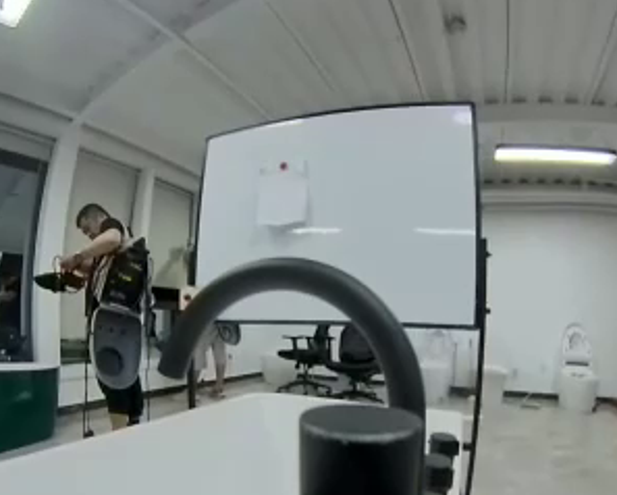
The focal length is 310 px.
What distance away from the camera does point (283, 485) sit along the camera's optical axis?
87.6cm

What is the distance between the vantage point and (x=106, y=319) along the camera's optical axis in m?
1.671

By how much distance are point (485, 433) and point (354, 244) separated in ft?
6.869

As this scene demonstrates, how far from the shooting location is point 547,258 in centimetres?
336.0

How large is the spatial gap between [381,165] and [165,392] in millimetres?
3455

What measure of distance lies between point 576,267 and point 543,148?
5.634ft

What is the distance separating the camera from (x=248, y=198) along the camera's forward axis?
56.52 inches

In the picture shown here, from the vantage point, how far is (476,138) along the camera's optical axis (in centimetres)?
116.1

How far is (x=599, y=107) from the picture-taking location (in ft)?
7.164

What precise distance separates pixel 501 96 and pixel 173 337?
3.288 metres

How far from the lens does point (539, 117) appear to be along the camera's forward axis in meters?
2.442

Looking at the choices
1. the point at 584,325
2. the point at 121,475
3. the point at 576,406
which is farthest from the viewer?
the point at 584,325

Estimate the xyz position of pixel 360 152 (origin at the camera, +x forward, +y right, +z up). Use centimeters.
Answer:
(130.0, 20.0, 38.6)

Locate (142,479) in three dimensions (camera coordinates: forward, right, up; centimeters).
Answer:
(56.8, -42.0, -50.2)

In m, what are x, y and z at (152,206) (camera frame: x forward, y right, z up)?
(3.913, -1.910, 0.569)

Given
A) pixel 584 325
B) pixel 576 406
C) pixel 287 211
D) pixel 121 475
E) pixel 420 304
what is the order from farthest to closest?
pixel 584 325, pixel 576 406, pixel 287 211, pixel 420 304, pixel 121 475

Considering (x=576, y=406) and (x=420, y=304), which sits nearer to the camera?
(x=420, y=304)

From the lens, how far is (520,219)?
3.652 metres

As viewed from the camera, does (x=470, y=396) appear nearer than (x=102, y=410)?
No

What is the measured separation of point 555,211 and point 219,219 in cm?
406.9

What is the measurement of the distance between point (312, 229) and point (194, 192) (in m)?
3.565

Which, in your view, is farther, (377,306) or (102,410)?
(102,410)

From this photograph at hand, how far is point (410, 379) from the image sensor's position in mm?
167
